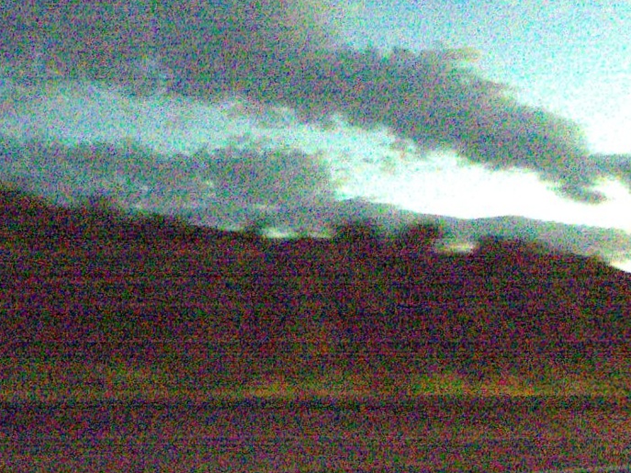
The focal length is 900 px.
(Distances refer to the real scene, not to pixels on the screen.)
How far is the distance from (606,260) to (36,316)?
5151cm

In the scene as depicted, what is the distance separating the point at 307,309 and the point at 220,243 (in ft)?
16.6

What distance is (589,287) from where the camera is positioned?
194ft

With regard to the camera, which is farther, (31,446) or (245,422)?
(245,422)

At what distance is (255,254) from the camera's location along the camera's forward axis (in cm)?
4442

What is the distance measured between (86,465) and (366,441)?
4168 millimetres

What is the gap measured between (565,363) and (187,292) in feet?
85.0

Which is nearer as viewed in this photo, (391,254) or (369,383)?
(369,383)

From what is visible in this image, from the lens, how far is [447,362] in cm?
4870

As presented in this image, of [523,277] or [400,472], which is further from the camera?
[523,277]

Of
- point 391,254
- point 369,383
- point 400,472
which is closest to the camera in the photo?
point 400,472

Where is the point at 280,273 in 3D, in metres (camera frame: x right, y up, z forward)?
(-1.81, -1.81, 46.56)

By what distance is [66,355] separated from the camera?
35.4 m

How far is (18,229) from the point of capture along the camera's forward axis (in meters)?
36.8

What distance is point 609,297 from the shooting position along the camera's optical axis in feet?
197

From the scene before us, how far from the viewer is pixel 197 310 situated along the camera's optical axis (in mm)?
38710

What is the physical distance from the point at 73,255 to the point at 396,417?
1097 inches

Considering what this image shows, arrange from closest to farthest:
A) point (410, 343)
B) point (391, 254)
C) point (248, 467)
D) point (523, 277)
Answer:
point (248, 467), point (410, 343), point (391, 254), point (523, 277)

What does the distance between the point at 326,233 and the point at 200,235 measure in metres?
11.9

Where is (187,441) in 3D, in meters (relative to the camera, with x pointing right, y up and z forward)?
(-1.54, -2.37, 10.68)

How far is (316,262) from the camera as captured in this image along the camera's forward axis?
46602 mm

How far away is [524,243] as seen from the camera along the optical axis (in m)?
58.2

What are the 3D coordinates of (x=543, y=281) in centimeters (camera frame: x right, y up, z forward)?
(1340, -271, 5645)
